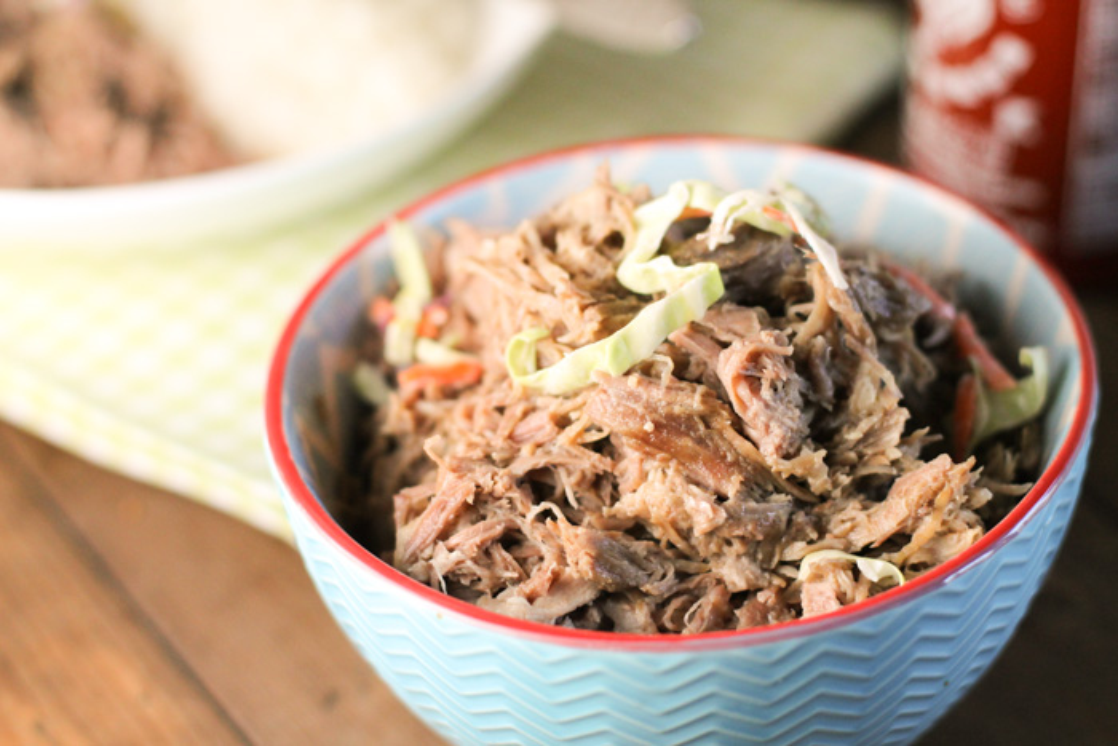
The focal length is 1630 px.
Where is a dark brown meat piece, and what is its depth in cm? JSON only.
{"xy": [677, 430], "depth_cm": 25.7}
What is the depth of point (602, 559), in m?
0.25
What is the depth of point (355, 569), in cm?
25.1
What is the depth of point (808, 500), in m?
0.26
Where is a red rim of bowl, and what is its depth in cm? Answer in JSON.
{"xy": [674, 639], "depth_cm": 23.4}
